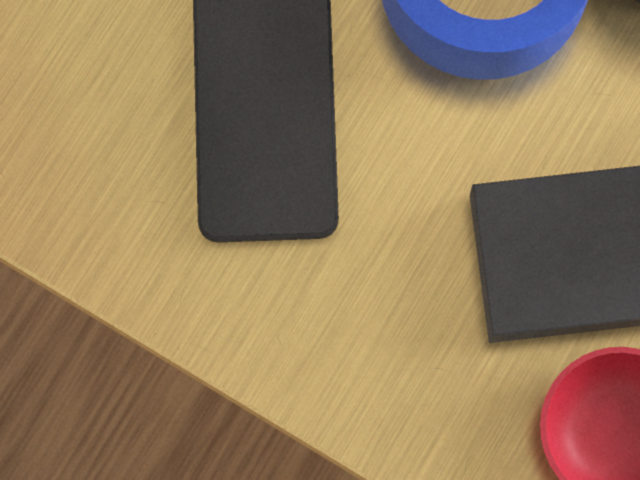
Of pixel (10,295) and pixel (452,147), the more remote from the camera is pixel (10,295).
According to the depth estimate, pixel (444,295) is 37 inches from the camera.
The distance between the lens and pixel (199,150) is 38 inches.
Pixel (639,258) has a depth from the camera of 36 inches.
